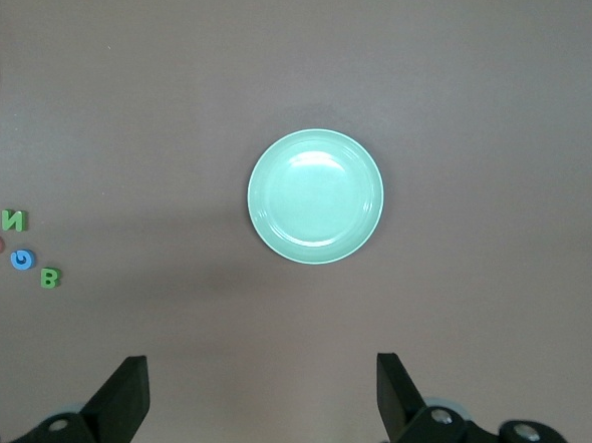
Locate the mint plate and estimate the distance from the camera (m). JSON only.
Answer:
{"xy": [315, 196], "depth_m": 0.586}

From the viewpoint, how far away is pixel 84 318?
1.993ft

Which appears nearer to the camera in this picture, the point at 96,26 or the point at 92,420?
the point at 92,420

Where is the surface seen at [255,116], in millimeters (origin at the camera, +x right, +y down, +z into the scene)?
(-60, -154, 567)

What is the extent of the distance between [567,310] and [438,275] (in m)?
0.222

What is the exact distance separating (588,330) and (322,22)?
0.642 metres

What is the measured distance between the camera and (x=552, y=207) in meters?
0.601

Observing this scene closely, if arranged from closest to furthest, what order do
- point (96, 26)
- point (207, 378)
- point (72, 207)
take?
point (96, 26) → point (72, 207) → point (207, 378)

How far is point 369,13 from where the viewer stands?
54.9 centimetres

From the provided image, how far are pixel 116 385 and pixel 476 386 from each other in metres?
0.669

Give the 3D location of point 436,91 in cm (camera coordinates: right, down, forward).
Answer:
(20.6, -19.0, 56.9)

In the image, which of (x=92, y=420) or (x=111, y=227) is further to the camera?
(x=111, y=227)

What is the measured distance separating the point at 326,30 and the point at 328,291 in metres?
0.387

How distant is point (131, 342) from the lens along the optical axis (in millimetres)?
616

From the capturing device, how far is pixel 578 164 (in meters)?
0.592

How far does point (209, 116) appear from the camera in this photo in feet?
1.855

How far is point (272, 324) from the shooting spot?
24.35 inches

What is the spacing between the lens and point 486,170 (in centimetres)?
58.9
